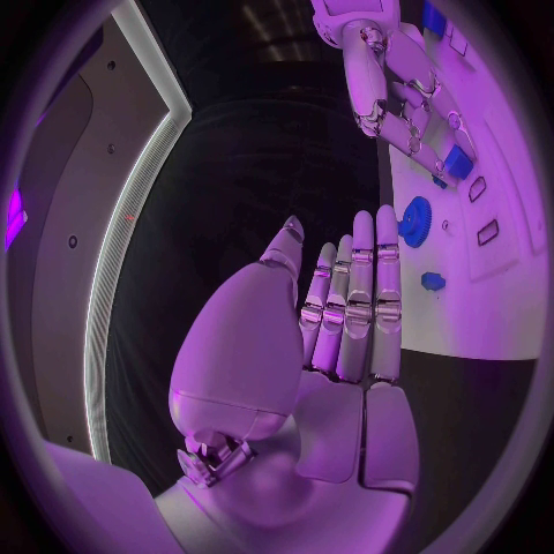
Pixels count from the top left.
Find the depth of the gear at pixel [414, 221]. 7.4 inches
Is the spot at [234, 162] nearer to the point the photo was taken from than the spot at [180, 122]? Answer yes or no. yes
Which of the spot at [167, 307] and the spot at [179, 146] is at the front, depth-wise? the spot at [167, 307]
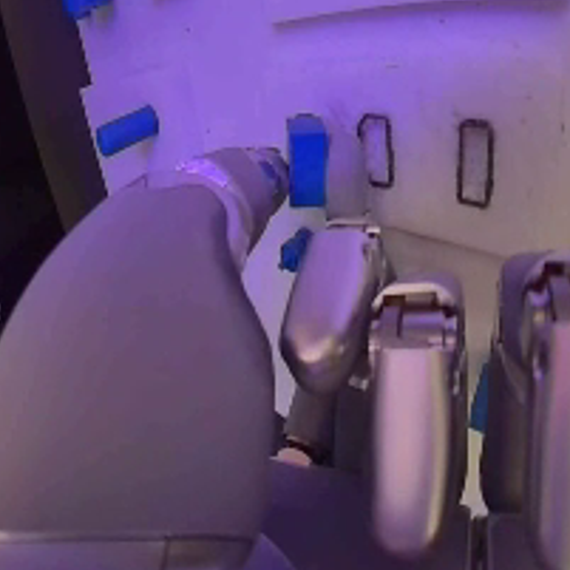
Find the depth of the spot at [15, 270]. 32.9 inches
Is the spot at [310, 46] nearer to the point the photo was taken from than the spot at [112, 80]? Answer yes or no. yes
Which of the spot at [423, 194] and the spot at [259, 66] is at the front, depth-wise? the spot at [423, 194]
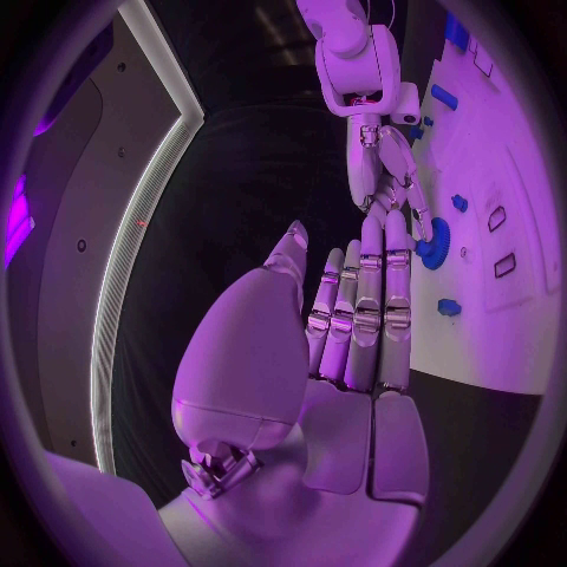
Find the depth of the spot at [169, 193]. 40.8 inches
Is the spot at [158, 193] nearer to the point the photo was taken from than the spot at [156, 378]? Answer yes or no. no
